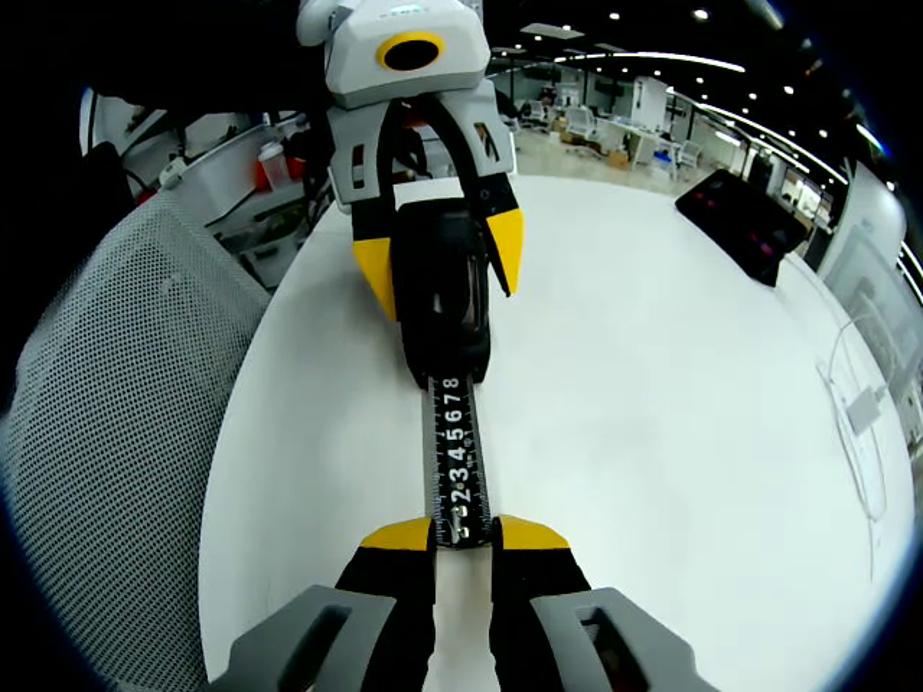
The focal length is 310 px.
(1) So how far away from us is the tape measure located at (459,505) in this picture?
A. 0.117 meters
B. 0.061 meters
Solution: A
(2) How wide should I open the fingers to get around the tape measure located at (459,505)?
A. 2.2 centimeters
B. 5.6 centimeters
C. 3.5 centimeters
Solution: A
